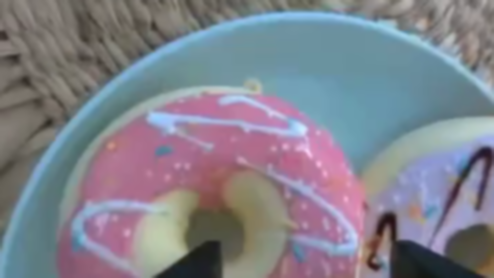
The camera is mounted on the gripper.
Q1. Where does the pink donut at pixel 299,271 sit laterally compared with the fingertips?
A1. left by 0.4 centimetres

